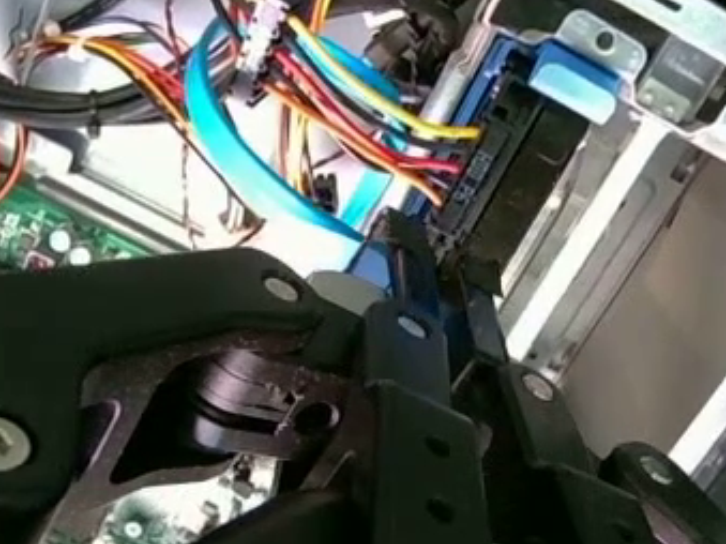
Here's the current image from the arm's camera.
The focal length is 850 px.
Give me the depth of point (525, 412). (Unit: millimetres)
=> 119 mm.
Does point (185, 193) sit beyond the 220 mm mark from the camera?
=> Yes.
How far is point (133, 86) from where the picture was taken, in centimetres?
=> 27.6 cm.
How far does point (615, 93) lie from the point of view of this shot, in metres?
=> 0.163 m.
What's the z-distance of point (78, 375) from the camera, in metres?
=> 0.080 m.
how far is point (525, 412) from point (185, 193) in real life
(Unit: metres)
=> 0.241 m.
